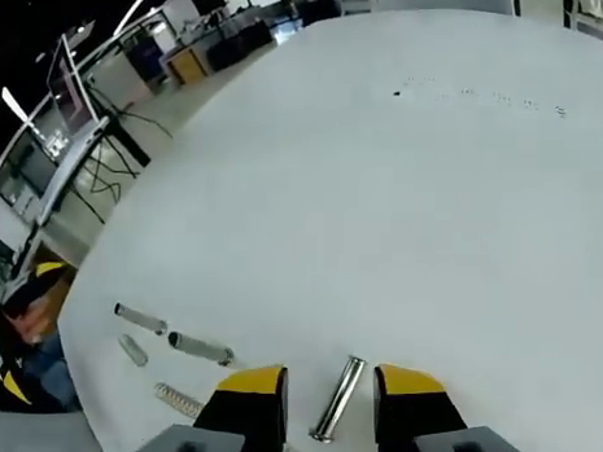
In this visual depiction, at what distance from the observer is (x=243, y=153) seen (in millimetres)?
366

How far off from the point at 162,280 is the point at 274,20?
5.40 metres

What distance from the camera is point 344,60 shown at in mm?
455

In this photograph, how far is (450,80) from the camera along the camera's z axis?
0.969ft

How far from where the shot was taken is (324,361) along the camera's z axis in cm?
16.3

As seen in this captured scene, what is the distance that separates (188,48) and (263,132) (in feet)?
16.32

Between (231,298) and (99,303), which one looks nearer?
(231,298)

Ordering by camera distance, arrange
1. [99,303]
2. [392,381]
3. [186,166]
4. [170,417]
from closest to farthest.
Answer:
[392,381], [170,417], [99,303], [186,166]

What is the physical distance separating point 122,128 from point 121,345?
696 mm

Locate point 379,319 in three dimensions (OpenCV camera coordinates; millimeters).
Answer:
(50, 60, 166)

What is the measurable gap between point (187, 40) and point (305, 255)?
5.55 meters

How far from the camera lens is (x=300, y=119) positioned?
35.9cm

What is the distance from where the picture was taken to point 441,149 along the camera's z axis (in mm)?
230

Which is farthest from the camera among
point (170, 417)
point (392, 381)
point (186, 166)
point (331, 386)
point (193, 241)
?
point (186, 166)

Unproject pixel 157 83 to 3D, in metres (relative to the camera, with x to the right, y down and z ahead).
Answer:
(-2.907, -2.900, 4.421)

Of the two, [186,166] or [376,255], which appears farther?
[186,166]

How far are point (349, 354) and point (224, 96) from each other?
614 mm

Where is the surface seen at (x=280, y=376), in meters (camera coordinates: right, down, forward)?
(-0.009, 0.056, 0.091)

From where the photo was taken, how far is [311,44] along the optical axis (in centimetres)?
60.5

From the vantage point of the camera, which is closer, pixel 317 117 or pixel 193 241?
pixel 193 241

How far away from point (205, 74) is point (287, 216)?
5.15 m

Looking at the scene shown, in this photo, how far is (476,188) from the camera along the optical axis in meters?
0.19

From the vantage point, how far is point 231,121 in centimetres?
46.0
